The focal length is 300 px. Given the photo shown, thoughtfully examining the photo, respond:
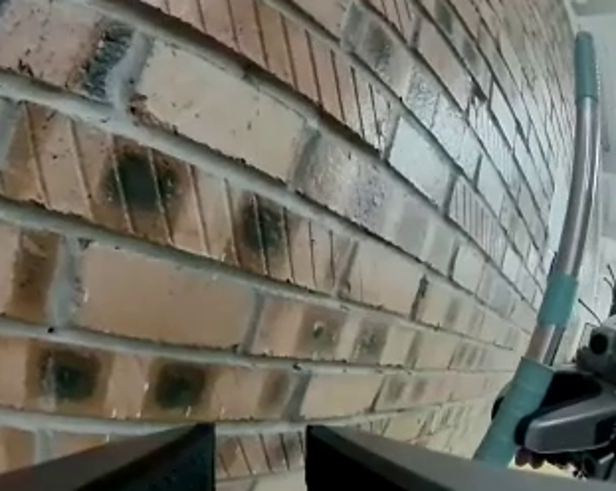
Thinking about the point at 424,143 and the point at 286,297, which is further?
the point at 424,143

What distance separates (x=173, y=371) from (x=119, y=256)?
0.083 metres

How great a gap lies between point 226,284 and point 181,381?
0.073m

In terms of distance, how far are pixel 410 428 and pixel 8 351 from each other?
1.599 ft

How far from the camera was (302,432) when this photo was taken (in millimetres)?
252

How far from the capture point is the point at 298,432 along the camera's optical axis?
248 mm

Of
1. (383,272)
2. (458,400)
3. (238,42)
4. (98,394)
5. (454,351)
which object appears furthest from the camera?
(458,400)

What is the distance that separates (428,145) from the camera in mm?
300

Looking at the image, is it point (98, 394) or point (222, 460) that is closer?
point (98, 394)

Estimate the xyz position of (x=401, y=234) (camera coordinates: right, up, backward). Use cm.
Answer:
(8.9, 1.1, -28.9)

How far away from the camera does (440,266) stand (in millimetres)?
348

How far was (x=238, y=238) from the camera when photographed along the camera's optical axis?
0.610ft

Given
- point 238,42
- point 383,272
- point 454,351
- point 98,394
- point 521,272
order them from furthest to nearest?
1. point 521,272
2. point 454,351
3. point 383,272
4. point 238,42
5. point 98,394

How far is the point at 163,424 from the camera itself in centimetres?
16.6

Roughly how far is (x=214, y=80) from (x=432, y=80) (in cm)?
23.8

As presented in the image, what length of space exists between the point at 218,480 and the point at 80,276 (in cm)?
20.6

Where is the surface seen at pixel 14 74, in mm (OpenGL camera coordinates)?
(-137, 92, -97)

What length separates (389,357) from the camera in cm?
31.4

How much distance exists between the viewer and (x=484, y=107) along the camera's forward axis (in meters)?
0.378

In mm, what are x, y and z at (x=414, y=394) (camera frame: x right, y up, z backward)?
(153, -200, -377)

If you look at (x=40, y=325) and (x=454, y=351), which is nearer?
(x=40, y=325)

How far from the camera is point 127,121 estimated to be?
0.137 m

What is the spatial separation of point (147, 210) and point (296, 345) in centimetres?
15.0
